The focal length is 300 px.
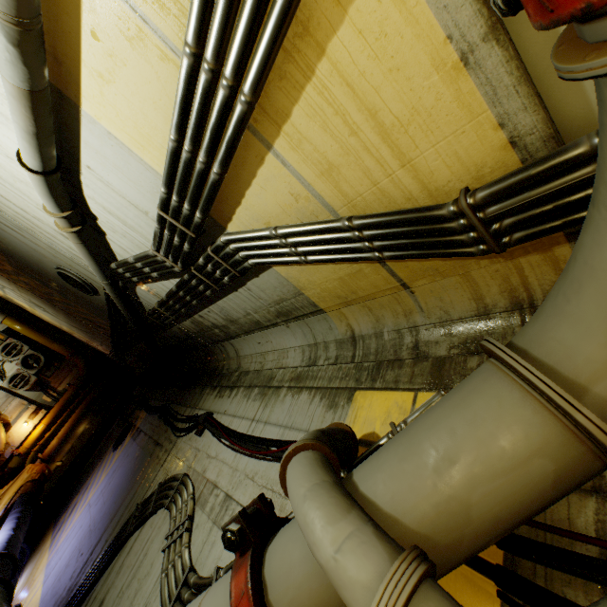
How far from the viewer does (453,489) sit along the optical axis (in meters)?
1.11

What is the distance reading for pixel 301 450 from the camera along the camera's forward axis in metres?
1.60

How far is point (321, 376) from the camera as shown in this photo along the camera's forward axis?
3.40 m

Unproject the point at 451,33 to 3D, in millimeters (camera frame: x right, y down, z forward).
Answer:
(587, -1068, 1201)

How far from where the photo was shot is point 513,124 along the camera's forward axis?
53.4 inches

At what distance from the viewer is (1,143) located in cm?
317

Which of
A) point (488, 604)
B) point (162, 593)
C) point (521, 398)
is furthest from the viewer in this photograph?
point (162, 593)

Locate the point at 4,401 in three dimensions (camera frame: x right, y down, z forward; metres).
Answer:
(-12.40, 4.07, 12.58)

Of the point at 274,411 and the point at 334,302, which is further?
the point at 274,411

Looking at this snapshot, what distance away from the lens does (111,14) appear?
166 cm

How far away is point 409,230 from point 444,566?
163 cm

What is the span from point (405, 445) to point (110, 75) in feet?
9.12

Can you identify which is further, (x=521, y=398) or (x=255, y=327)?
(x=255, y=327)

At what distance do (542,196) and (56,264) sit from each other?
746cm

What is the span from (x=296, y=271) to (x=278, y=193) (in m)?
0.87

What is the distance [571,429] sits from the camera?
1.00 meters

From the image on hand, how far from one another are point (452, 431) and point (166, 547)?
3.86m

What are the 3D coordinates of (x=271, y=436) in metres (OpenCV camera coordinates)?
(-0.36, 1.49, 3.40)

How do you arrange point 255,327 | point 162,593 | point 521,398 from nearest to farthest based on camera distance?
point 521,398, point 162,593, point 255,327

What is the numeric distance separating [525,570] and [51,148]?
4.24 m

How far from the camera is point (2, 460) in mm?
12117

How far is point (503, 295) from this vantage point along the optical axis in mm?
2055

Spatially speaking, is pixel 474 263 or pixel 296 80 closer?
pixel 296 80
